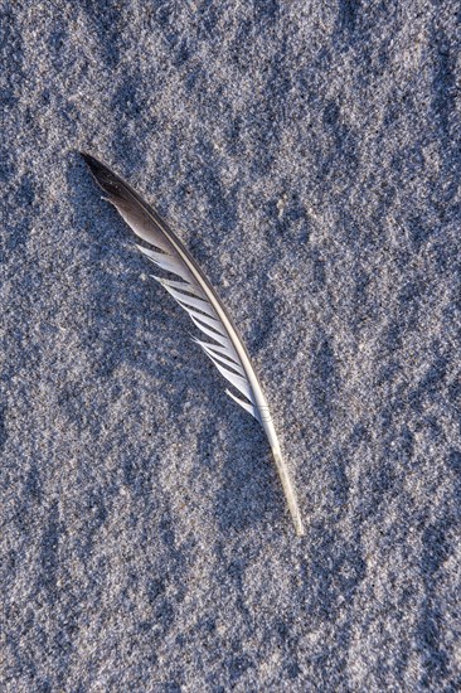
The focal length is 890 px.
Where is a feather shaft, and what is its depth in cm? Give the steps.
Location: (199, 309)
Opposite edges: (86, 154), (301, 532)
Span in pixels = √((301 - 86)² + (532 - 154)²) = 435 px
True span ≈ 14.5 cm
Distance = focal length × true span / span in pixels = 890 × 14.5 / 435 = 29.7 cm
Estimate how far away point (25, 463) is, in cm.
30.6
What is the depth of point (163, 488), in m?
0.304
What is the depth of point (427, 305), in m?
0.300
